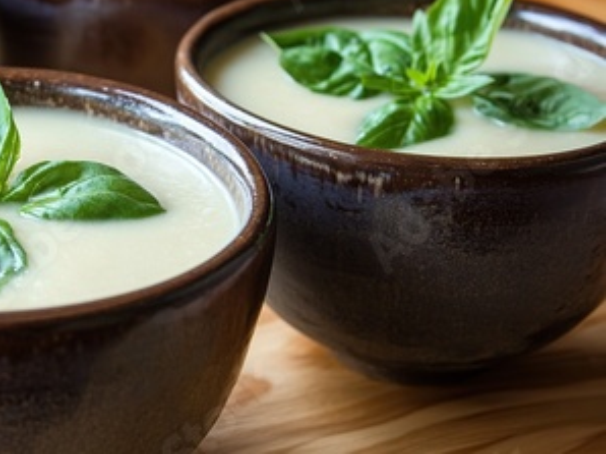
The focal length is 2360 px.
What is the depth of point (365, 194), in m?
0.537
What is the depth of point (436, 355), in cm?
56.2
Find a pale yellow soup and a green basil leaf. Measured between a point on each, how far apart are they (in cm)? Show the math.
Pale yellow soup: pixel (45, 243), depth ≈ 51.0 cm
Green basil leaf: pixel (80, 192), depth ≈ 52.0 cm
Difference in the image plane ≈ 1.3 cm
Depth difference = 52.0 - 51.0 = 1.0 cm
Total distance = √(difference in the image plane² + depth difference²) = √(1.3² + 1.0²) = 1.6 cm
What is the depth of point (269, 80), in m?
0.607
